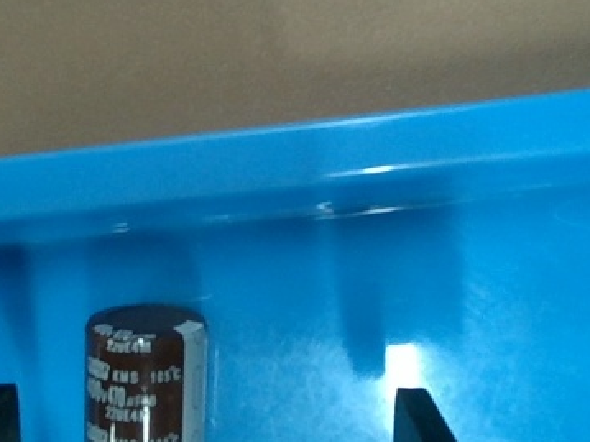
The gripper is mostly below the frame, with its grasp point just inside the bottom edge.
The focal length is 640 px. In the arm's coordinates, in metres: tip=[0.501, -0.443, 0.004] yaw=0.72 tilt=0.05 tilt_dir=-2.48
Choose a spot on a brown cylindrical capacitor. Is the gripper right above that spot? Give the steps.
Brown cylindrical capacitor: at (148, 411)
Going straight down, the gripper lands at: (206, 421)
Gap right in the picture ≈ -0.012 m
Gap up in the picture ≈ 0.011 m
Picture right, in the arm's axes = (cos(yaw), sin(yaw)) = (cos(0.72), sin(0.72)) = (0.752, 0.659)
Picture up, in the arm's axes = (-sin(yaw), cos(yaw)) = (-0.659, 0.752)
Move = gap right × picture right + gap up × picture up = -0.012 × (0.752, 0.659) + 0.011 × (-0.659, 0.752) = (-0.016, 0.000) m
Goal = tip + move = (0.501, -0.443) + (-0.016, 0.000) = (0.485, -0.443) m
Distance to move = √((-0.016)² + 0.000²) = 0.016 m
Lined up (within 0.02 m)? 0.016 < 0.02, so yes
